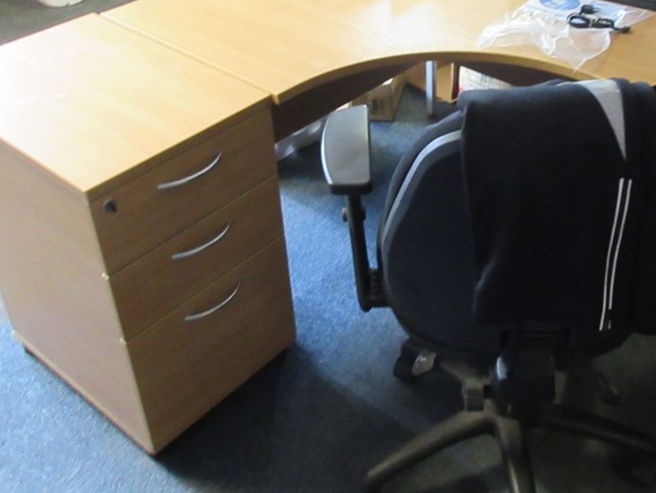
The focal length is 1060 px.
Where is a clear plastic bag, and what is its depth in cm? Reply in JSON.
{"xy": [557, 26], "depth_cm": 216.3}
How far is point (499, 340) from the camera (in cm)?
175.5
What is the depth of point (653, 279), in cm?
163.4
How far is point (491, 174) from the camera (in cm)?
151.3
